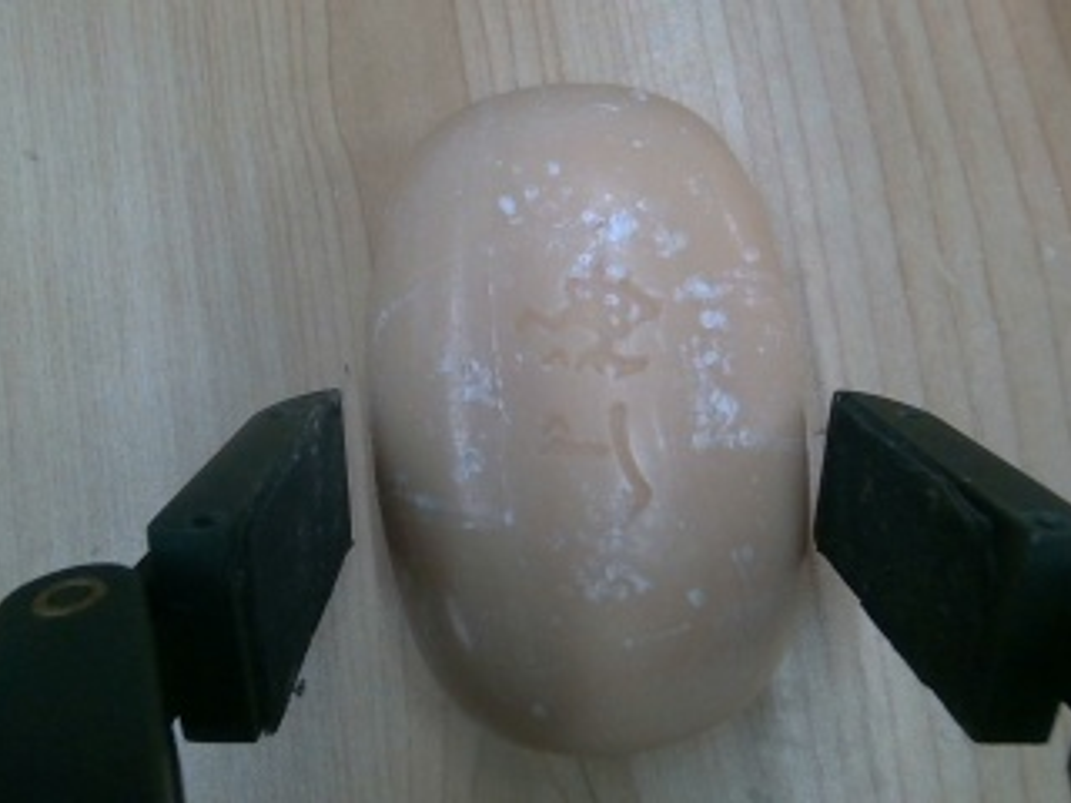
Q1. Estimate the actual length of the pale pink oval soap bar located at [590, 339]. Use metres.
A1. 0.075 metres

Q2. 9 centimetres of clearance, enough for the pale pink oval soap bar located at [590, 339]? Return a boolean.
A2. True

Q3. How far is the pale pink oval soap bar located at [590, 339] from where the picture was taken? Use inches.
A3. 3.0 inches

